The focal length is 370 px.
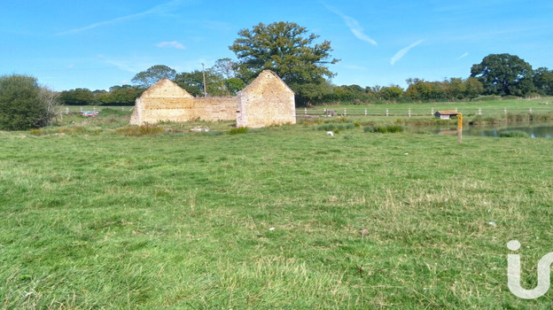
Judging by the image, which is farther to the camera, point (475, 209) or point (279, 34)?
point (279, 34)

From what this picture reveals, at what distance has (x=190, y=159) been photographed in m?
11.0

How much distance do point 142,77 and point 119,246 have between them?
7365cm

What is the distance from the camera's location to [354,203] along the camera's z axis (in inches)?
221

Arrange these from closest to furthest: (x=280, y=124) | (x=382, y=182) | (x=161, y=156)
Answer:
(x=382, y=182), (x=161, y=156), (x=280, y=124)

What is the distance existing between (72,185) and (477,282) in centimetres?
726

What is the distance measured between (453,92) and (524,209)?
64712mm

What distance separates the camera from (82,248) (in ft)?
12.6

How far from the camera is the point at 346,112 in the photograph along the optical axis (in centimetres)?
4530

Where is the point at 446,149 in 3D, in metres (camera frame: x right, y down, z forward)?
(5.76, -0.20, 12.45)

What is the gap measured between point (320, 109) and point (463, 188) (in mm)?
45526

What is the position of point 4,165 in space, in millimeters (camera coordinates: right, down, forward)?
(-6881, 249, 9786)

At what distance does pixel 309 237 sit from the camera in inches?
168

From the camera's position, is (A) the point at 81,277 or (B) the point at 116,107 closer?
(A) the point at 81,277

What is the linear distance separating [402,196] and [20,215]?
5.50m

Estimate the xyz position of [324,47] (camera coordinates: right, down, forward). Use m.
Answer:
(7.26, -16.17, 55.33)

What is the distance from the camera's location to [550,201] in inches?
203

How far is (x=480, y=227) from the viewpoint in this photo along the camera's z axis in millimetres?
4271

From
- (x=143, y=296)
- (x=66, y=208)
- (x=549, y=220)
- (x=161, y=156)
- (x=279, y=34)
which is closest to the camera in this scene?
(x=143, y=296)

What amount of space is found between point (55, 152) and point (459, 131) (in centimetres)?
1504

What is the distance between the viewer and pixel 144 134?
21483 mm

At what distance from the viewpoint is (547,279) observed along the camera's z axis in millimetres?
2979

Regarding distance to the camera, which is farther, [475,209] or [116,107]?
[116,107]
